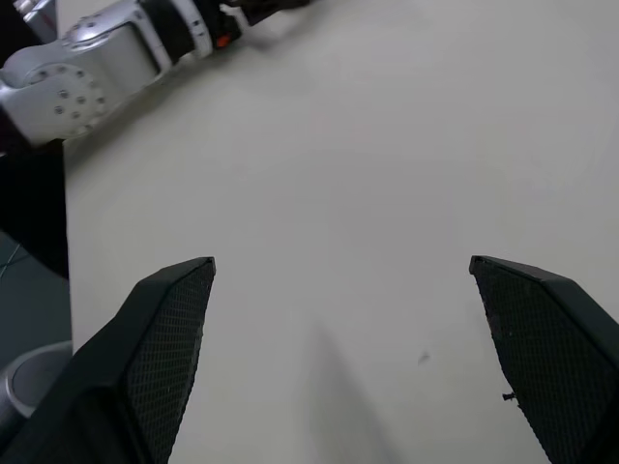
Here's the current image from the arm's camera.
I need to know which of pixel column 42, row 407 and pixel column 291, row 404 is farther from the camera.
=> pixel column 291, row 404
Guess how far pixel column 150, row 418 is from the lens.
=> 0.063 metres
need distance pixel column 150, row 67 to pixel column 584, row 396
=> 0.347 metres
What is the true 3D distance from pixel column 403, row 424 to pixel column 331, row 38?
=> 0.304 metres
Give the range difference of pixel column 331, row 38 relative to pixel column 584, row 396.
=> 0.266 metres
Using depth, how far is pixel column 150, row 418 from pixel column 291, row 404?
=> 0.118 metres
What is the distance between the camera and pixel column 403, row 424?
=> 0.152 metres
